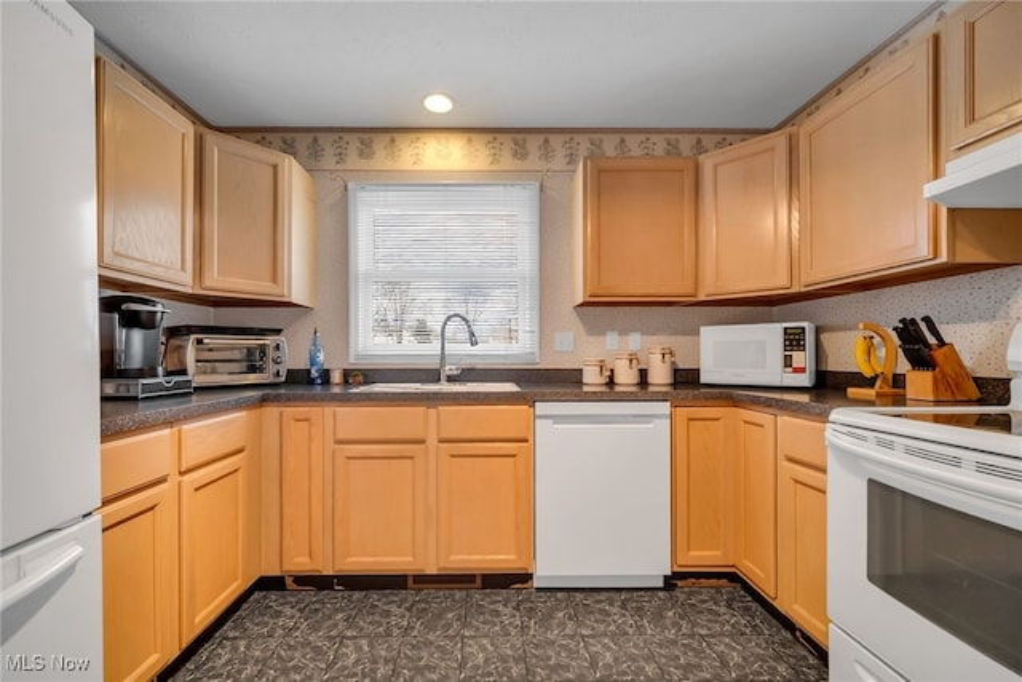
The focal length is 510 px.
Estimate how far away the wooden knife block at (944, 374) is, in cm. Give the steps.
Edges: (905, 392), (980, 392)
Actual span ≈ 25.2 cm
Span in pixels = 980 - 905 = 75 px
Depth = focal length × actual span / span in pixels = 510 × 25.2 / 75 = 171.4 cm
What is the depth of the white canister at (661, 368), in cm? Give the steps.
Edges: (661, 346), (661, 386)
Actual span ≈ 21.3 cm
Span in pixels = 386 - 346 = 40 px
Depth = focal length × actual span / span in pixels = 510 × 21.3 / 40 = 271.6 cm
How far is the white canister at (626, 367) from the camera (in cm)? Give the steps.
Edges: (627, 352), (627, 386)
Actual span ≈ 17.8 cm
Span in pixels = 386 - 352 = 34 px
Depth = focal length × actual span / span in pixels = 510 × 17.8 / 34 = 267.0 cm
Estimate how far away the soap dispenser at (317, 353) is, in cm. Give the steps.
Edges: (317, 328), (317, 385)
Actual span ≈ 31.2 cm
Span in pixels = 385 - 328 = 57 px
Depth = focal length × actual span / span in pixels = 510 × 31.2 / 57 = 279.2 cm
